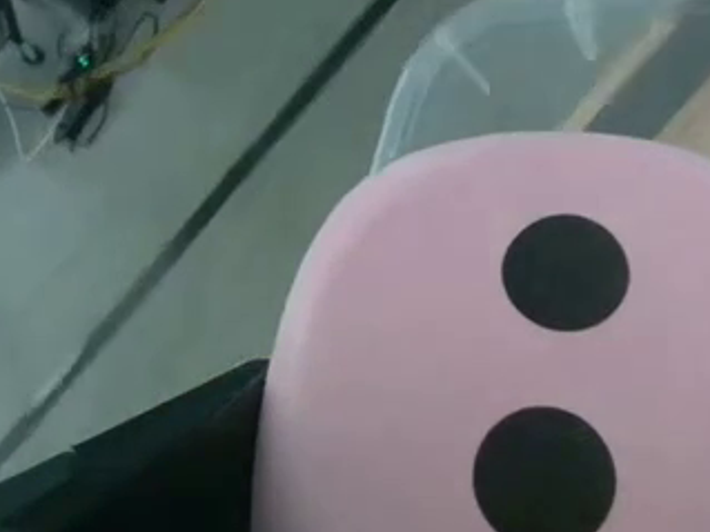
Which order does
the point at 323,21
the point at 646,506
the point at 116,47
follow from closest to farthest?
the point at 646,506 < the point at 323,21 < the point at 116,47

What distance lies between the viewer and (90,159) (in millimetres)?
2472

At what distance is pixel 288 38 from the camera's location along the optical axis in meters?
2.080

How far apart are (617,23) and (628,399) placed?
129mm

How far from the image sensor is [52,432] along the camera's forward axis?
2.037m

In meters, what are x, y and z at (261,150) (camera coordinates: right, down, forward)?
(-0.232, -0.302, 1.956)

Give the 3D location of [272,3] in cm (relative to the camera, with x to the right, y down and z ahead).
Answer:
(-23.1, -77.3, 219.4)

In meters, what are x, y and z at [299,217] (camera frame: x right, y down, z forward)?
(-0.123, -0.117, 1.774)

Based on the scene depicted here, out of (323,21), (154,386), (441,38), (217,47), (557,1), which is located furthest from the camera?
(217,47)

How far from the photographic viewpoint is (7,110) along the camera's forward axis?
9.568ft

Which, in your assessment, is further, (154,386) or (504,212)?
(154,386)

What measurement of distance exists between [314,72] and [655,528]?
1954mm

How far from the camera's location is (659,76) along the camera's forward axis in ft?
1.009

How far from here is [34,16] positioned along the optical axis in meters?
3.059

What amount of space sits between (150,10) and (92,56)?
27.1cm

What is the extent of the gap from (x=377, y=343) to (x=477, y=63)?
0.441 feet

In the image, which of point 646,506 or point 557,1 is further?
point 557,1

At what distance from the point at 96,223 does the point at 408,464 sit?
234.1 centimetres

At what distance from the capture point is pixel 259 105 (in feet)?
6.689

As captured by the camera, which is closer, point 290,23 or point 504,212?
point 504,212

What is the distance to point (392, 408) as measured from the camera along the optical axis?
8.9cm

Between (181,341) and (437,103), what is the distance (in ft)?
5.668

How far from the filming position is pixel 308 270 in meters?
0.099
